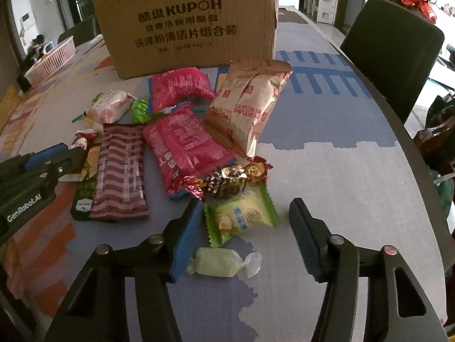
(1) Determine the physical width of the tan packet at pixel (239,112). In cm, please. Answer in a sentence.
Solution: To fit around the tan packet at pixel (239,112), the fingers should spread 4.4 cm.
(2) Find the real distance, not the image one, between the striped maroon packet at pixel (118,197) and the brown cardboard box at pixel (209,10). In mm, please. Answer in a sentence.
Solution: Measured in 3D, the distance from the striped maroon packet at pixel (118,197) to the brown cardboard box at pixel (209,10) is 203 mm.
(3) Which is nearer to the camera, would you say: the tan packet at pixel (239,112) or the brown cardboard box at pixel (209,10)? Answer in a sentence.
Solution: In the depth comparison of the tan packet at pixel (239,112) and the brown cardboard box at pixel (209,10), the closer one is the tan packet.
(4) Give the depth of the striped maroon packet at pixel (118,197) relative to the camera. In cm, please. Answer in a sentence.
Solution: In camera coordinates, the striped maroon packet at pixel (118,197) has a depth of 11.5 cm.
